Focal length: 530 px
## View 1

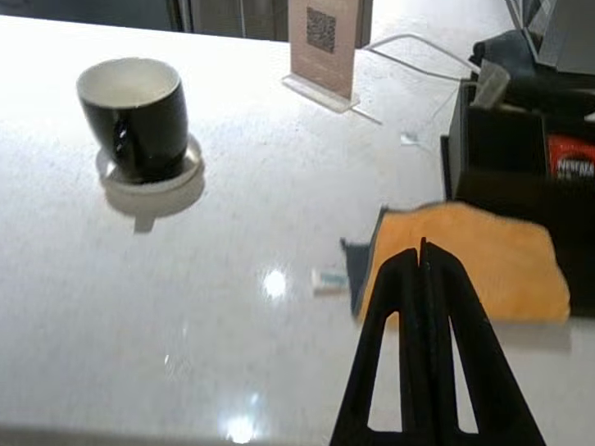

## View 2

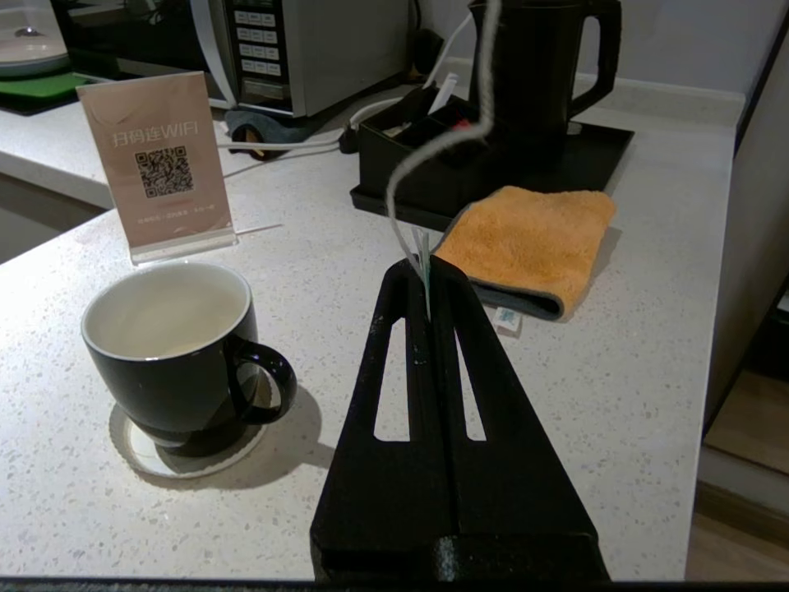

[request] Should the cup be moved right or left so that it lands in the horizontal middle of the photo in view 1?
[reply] right
